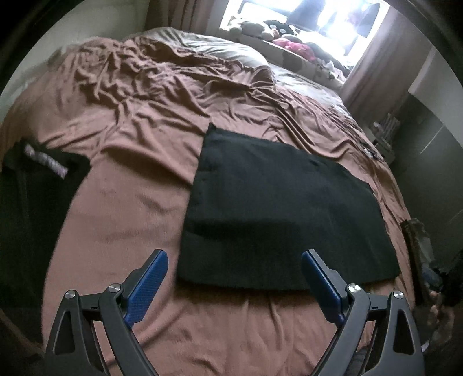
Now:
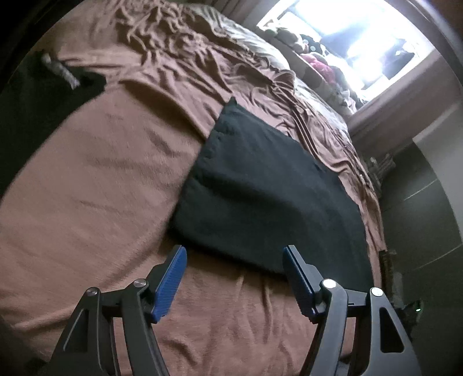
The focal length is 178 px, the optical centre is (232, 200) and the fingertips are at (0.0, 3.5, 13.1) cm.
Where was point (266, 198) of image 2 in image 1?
[258, 225]
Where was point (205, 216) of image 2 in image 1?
[203, 261]
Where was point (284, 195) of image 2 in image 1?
[279, 214]
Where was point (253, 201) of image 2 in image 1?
[245, 233]
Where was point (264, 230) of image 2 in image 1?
[261, 255]
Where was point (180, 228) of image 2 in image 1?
[185, 276]
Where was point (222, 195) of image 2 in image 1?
[214, 238]
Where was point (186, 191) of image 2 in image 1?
[182, 244]
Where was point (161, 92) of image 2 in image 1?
[140, 151]
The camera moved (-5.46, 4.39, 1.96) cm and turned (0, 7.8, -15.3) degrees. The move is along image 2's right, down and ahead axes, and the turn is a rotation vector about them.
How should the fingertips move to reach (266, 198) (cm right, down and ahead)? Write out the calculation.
Match in image 1: (258, 225)
Lens distortion: small
Corrected for the turn = (258, 225) rotated by (0, -7.8, 15.3) degrees = (226, 228)
Disparity in x = 226 - 266 = -40 px
Pixels from centre = 226 - 232 = -6 px
Depth = (focal length * move right - pixels from centre * move ahead) / disparity = (178 * (-5.46) - (-6) * 1.96) / (-40) = (-971.88 - (-11.76)) / (-40) = -960.12 / (-40) = 24.0 cm
Right of the camera = (x - centre x) * depth / focal length = (266 - 232) * 24.0 / 178 = 4.6 cm
Down from the camera = (y - centre y) * depth / focal length = (198 - 200) * 24.0 / 178 = -0.3 cm
Offset = (right, down, depth) - fingertips = (4.6, -0.3, 24.0) - (0.0, 3.5, 13.1) = (4.6, -3.8, 10.9) cm
Would closing now pinch that exact spot? no
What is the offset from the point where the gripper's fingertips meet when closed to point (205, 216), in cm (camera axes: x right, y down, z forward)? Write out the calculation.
Match in image 1: (203, 261)
Lens distortion: small
Corrected for the turn = (203, 261) rotated by (0, -7.8, 15.3) degrees = (162, 250)
Disparity in x = 162 - 205 = -43 px
Pixels from centre = 162 - 232 = -70 px
Depth = (focal length * move right - pixels from centre * move ahead) / disparity = (178 * (-5.46) - (-70) * 1.96) / (-43) = (-971.88 - (-137.2)) / (-43) = -834.68 / (-43) = 19.4 cm
Right of the camera = (x - centre x) * depth / focal length = (205 - 232) * 19.4 / 178 = -2.9 cm
Down from the camera = (y - centre y) * depth / focal length = (216 - 200) * 19.4 / 178 = 1.7 cm
Offset = (right, down, depth) - fingertips = (-2.9, 1.7, 19.4) - (0.0, 3.5, 13.1) = (-2.9, -1.8, 6.3) cm
Would closing now pinch that exact spot? no
